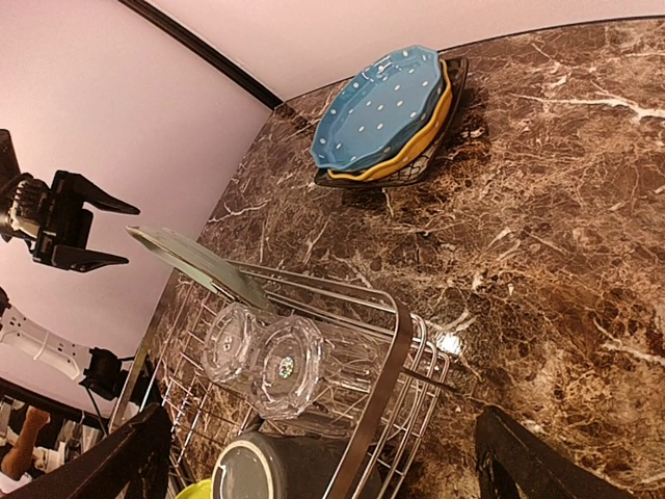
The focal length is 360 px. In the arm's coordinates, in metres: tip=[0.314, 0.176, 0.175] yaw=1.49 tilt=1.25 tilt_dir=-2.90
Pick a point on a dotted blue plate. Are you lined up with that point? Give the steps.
Dotted blue plate: at (389, 101)
Where the gripper would land if it went straight down: (501, 446)
Gap right in the picture ≈ -0.006 m
Gap up in the picture ≈ 0.363 m
Picture right, in the arm's axes = (cos(yaw), sin(yaw)) = (cos(1.49), sin(1.49)) = (0.081, 0.997)
Picture up, in the arm's axes = (-sin(yaw), cos(yaw)) = (-0.997, 0.081)
Move = gap right × picture right + gap up × picture up = -0.006 × (0.081, 0.997) + 0.363 × (-0.997, 0.081) = (-0.362, 0.023) m
Target = tip + move = (0.314, 0.176) + (-0.362, 0.023) = (-0.048, 0.199) m
Distance to move = √((-0.362)² + 0.023²) = 0.363 m
Lined up (within 0.02 m)? 0.363 ≥ 0.02, so no
